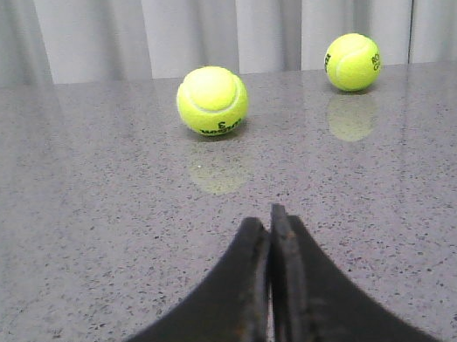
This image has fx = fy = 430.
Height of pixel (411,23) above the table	0.051 metres
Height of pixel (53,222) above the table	0.000 metres
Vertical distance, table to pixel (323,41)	0.039 metres
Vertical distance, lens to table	0.160 metres
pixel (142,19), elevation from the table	0.094 metres
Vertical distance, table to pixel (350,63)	0.038 metres
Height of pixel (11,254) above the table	0.000 metres
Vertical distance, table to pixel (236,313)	0.110 metres
